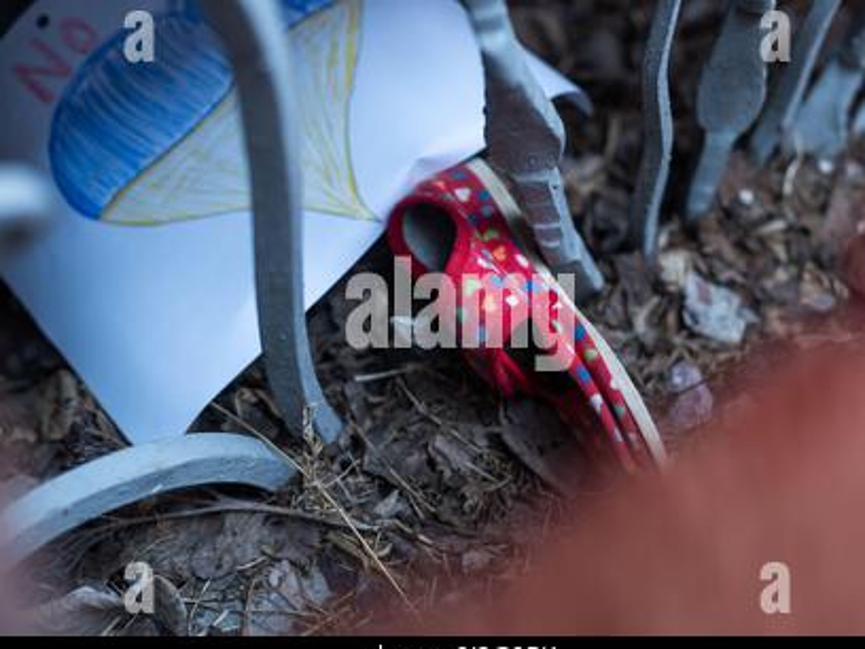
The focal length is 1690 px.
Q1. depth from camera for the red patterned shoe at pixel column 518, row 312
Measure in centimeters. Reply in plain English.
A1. Close to 70.8 cm.

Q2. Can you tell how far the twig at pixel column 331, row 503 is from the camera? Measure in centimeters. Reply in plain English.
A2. The depth is 71.8 cm.

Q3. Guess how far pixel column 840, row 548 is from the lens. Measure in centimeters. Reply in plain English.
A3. Approximately 64.5 cm.

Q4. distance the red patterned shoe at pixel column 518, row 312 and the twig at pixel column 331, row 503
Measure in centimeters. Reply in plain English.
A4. Straight line: 11.4 cm.

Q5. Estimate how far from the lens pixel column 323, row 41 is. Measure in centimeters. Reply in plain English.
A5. Close to 75.0 cm.

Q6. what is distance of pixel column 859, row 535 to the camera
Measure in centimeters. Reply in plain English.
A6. Roughly 64.8 cm from the viewpoint.

